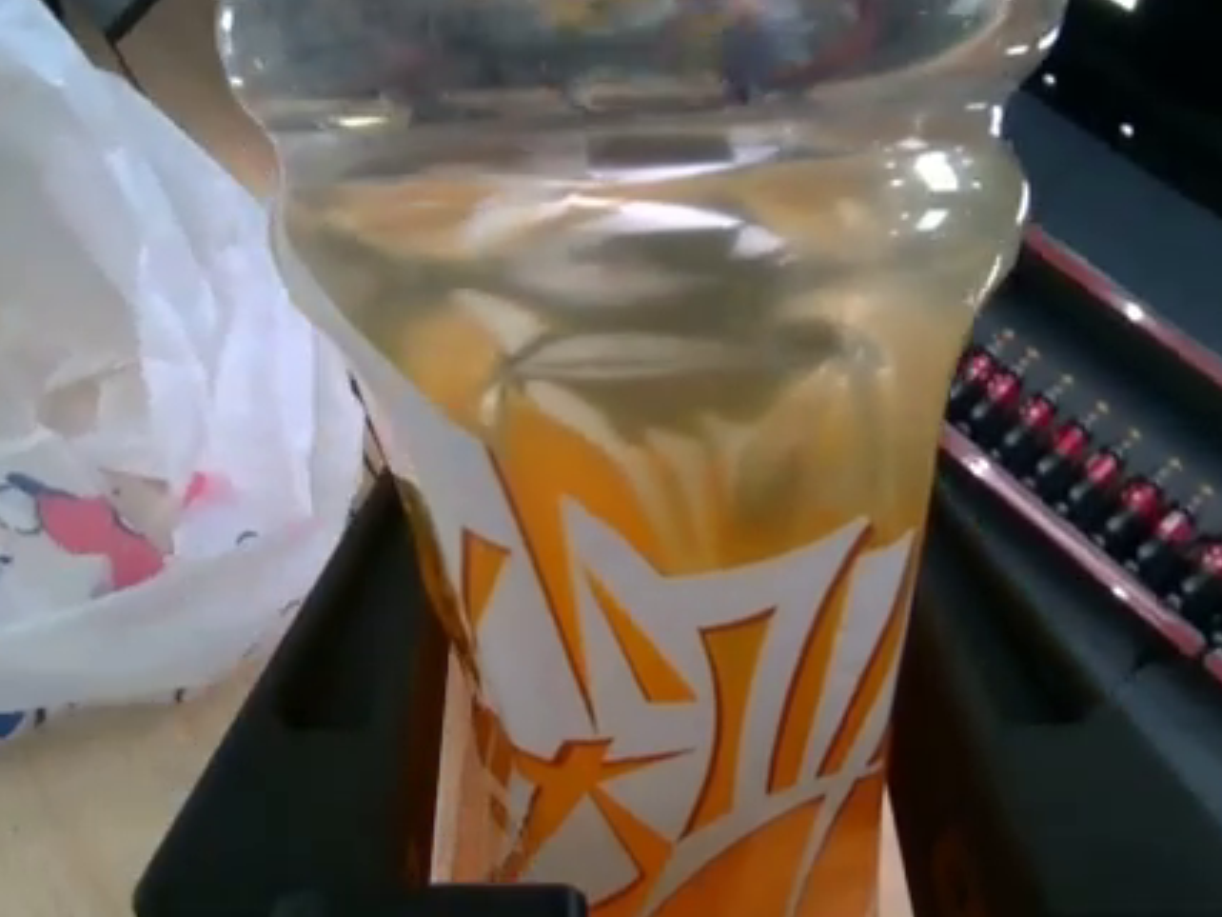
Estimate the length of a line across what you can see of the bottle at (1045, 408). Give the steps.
True size ≈ 20.3 cm
Edges: (1007, 466), (1067, 376)
Apparent size = √((1067 - 1007)² + (466 - 376)²) = 108 px
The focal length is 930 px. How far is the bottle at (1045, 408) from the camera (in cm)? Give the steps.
Distance = focal length × true size / apparent size = 930 × 20.3 / 108 = 174.8 cm
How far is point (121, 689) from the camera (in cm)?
24.7
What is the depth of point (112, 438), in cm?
37.2
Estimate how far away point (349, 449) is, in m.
0.350
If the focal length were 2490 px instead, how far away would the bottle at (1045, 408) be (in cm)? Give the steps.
Distance = focal length × true size / apparent size = 2490 × 20.3 / 108 = 468.0 cm
